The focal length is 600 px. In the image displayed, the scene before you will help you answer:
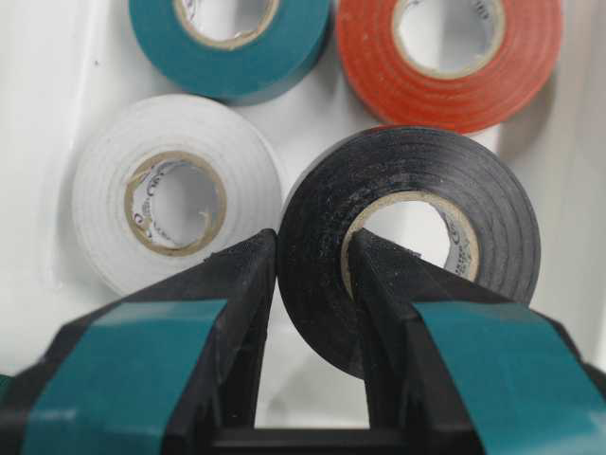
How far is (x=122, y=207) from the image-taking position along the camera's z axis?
0.696 feet

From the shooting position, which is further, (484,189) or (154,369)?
(484,189)

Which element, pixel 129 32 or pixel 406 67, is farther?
pixel 129 32

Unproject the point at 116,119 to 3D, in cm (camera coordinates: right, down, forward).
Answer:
(-6.2, -3.6, 21.1)

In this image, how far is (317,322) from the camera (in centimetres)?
14.6

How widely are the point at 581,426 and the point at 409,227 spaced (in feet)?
0.505

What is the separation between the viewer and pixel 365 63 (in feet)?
0.657

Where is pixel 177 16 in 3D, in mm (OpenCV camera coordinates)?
(-40, -72, 209)

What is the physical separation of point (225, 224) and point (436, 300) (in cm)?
12.0

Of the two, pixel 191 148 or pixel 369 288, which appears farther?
pixel 191 148

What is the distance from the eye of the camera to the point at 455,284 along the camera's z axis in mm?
107

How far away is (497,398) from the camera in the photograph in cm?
7.3

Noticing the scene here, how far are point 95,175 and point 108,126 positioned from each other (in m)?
0.018

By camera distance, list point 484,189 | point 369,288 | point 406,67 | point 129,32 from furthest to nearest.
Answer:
point 129,32 → point 406,67 → point 484,189 → point 369,288

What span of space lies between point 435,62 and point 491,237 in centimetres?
9.6

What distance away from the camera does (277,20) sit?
203 mm

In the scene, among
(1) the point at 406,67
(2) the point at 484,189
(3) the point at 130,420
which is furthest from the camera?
(1) the point at 406,67

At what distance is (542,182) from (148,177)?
0.458 feet

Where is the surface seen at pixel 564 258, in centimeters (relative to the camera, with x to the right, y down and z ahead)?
(9.5, 1.2, 21.1)

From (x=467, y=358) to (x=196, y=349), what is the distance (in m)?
0.037

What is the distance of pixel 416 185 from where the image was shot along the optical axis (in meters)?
0.142

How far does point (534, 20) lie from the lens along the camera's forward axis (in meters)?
0.194

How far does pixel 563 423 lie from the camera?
0.219 feet
